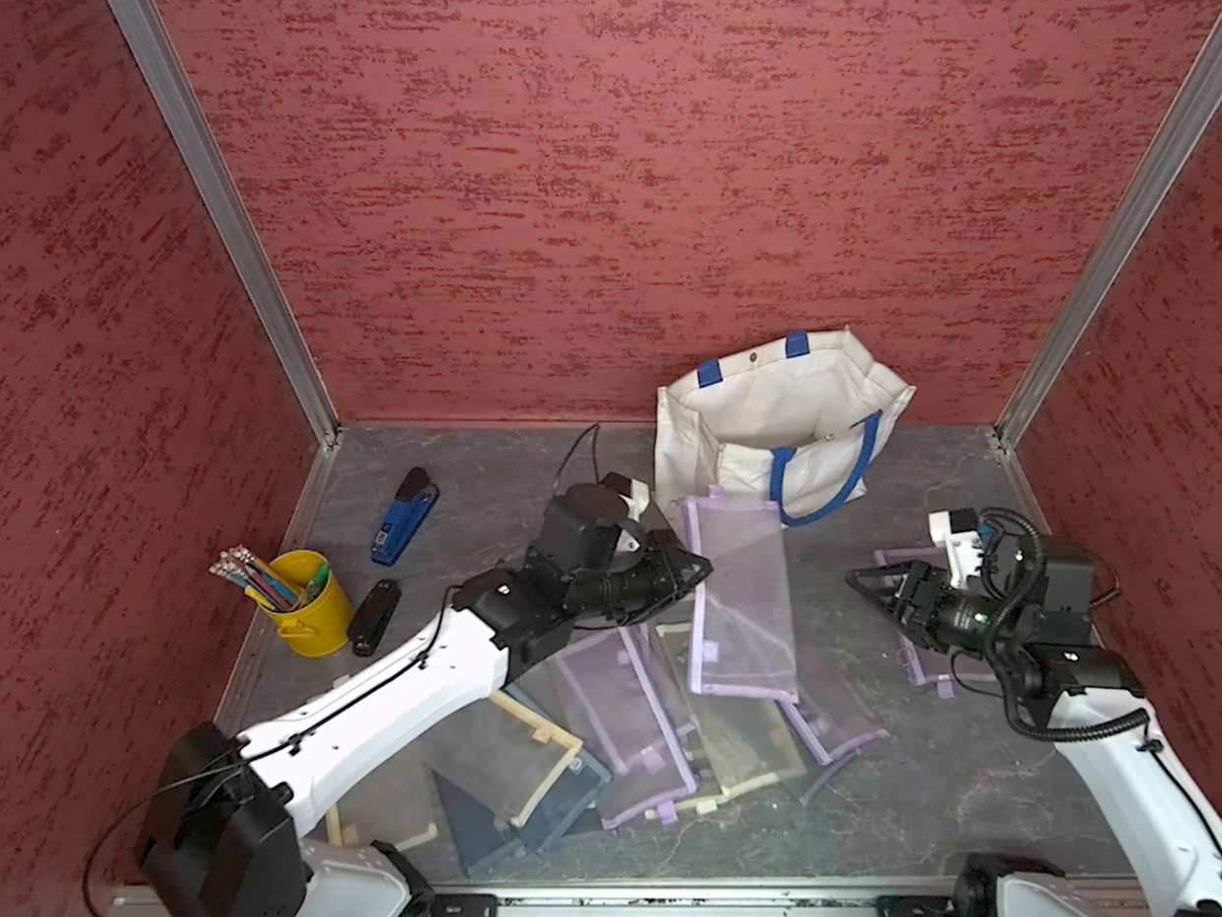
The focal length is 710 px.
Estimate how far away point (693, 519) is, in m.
0.79
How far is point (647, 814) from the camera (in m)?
0.82
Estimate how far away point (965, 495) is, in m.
1.15
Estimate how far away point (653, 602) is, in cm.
68.3
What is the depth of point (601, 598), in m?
0.64
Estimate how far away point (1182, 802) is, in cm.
47.4
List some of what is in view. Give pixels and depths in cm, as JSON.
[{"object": "dark blue mesh pouch", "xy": [485, 841], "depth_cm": 81.0}, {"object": "beige trim mesh pouch", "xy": [524, 756], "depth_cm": 84.8}]
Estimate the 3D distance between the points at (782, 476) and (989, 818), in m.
0.47
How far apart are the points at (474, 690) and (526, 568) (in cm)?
11.5
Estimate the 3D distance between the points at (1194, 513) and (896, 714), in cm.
43.1
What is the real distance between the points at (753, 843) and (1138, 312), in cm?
85.6
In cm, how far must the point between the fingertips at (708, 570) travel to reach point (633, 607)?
12.0
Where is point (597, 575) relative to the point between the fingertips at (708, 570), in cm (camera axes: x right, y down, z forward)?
-11.1, -0.7, -12.0
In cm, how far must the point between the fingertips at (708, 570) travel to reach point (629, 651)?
20.7
